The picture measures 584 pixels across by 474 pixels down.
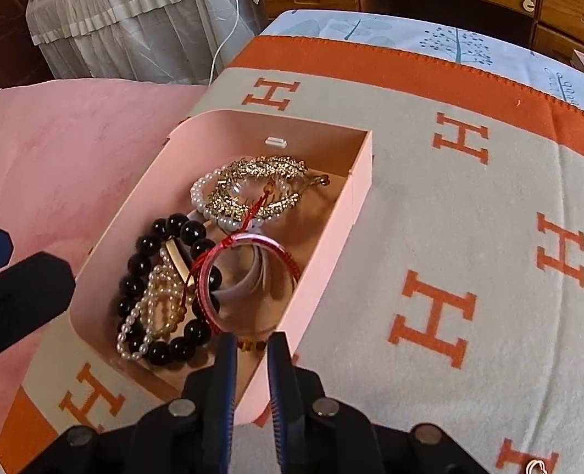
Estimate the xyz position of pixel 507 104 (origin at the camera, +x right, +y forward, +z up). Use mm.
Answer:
(201, 246, 122)

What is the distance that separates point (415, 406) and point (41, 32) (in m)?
2.285

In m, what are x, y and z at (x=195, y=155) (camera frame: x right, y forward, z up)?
(-0.070, 0.235, 0.061)

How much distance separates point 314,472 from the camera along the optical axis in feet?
0.214

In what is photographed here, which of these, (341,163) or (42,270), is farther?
(341,163)

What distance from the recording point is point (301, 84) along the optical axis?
0.970ft

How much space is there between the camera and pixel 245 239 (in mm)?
180

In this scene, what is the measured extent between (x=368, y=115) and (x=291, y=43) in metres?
0.161

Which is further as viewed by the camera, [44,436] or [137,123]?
[137,123]

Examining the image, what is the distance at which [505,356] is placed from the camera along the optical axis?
15.3cm

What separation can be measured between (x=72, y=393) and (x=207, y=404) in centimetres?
17.9

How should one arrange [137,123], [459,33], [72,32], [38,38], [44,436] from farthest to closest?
[38,38], [72,32], [137,123], [459,33], [44,436]

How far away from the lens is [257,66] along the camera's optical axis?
327mm

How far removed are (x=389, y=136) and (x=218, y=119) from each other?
12.9 cm

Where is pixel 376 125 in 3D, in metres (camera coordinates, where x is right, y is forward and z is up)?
(0.069, 0.252, 0.089)

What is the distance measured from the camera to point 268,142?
0.224m

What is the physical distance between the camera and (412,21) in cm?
34.6

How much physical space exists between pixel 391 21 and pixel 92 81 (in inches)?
29.33

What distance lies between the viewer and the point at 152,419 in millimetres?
67

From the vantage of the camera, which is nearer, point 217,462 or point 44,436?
point 217,462

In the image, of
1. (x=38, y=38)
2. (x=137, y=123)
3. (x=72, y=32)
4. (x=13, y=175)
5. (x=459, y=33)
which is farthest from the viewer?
(x=38, y=38)

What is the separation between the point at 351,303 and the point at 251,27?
1.171 m

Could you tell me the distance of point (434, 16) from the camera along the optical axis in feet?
2.505
